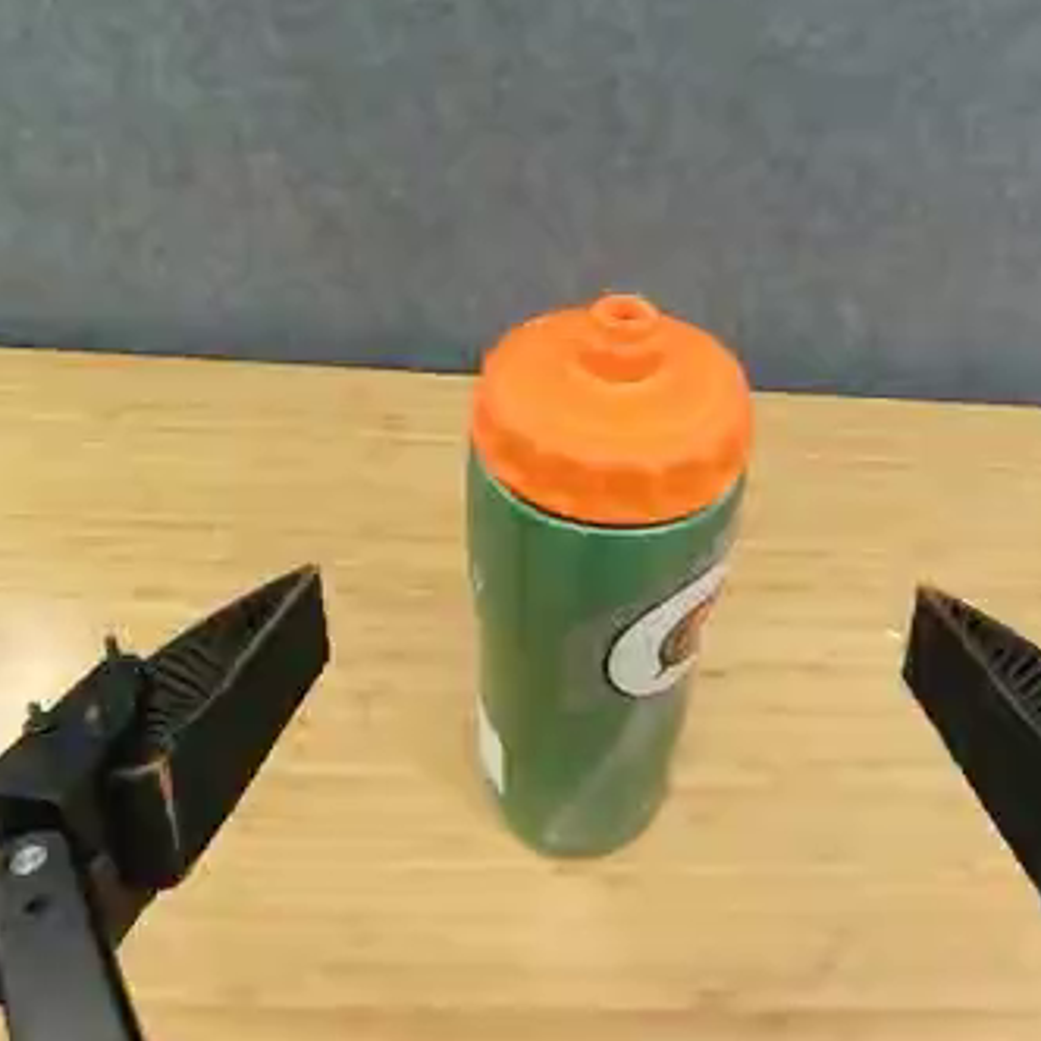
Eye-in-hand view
Edge to edge, the green bottle at pixel (609, 437) spans 63mm.
The green bottle at pixel (609, 437) appears at a camera distance of 163mm.
